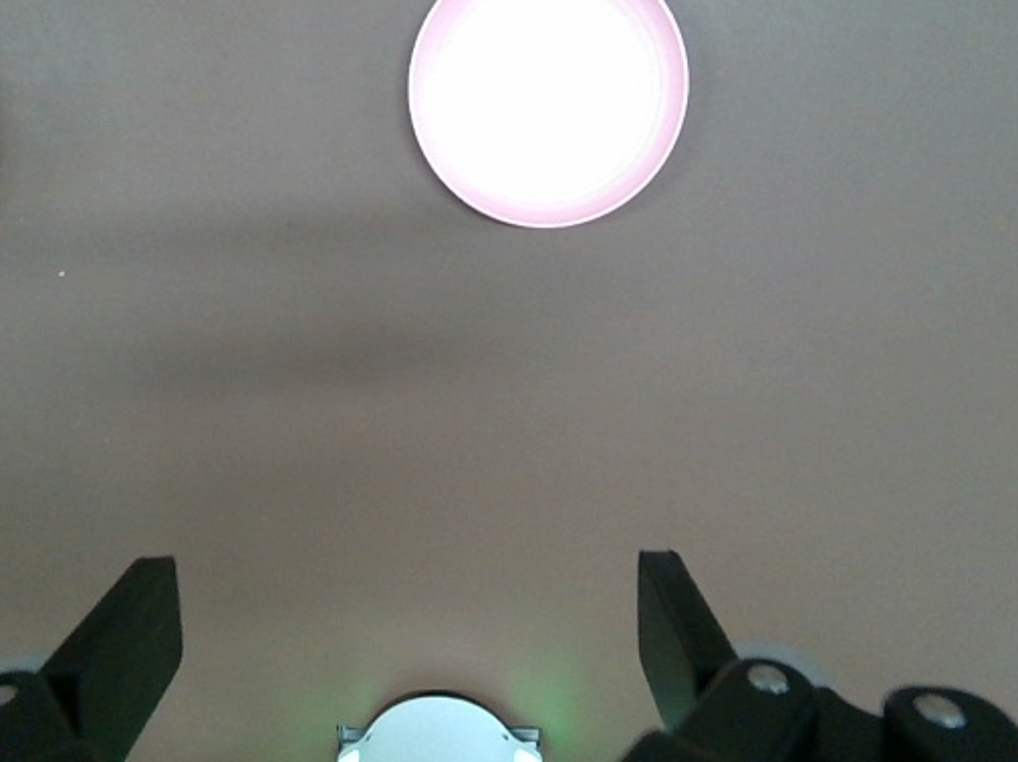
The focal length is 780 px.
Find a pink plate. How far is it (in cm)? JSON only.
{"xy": [551, 83], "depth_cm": 55.9}
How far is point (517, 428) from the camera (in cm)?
63.5
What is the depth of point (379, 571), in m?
0.672
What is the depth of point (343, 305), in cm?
61.7
